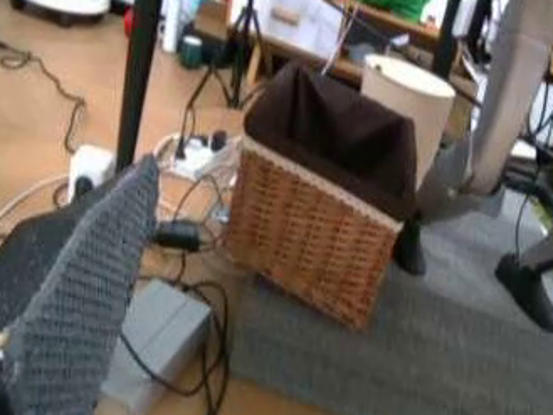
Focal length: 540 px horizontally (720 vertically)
[INFO] length estimate for the wicker basket seen at (300, 231) (cm): 29.1
[INFO] the wicker basket seen at (300, 231) z distance from camera (cm): 98.8
